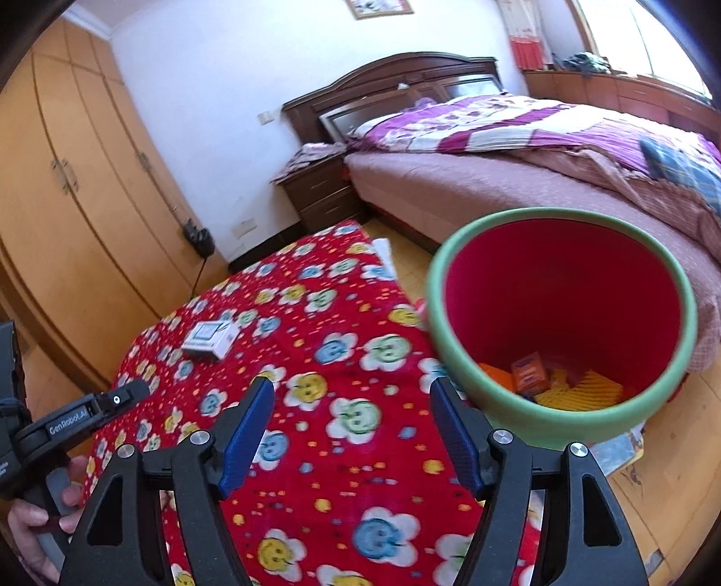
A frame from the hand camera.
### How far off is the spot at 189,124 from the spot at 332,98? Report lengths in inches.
40.3 inches

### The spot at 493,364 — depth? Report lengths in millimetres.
348 millimetres

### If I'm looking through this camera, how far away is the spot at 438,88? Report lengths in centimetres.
167.2 centimetres

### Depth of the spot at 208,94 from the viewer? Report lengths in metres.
1.282 metres

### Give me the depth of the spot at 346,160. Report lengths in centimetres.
155.3 centimetres

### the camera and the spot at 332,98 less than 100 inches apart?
yes

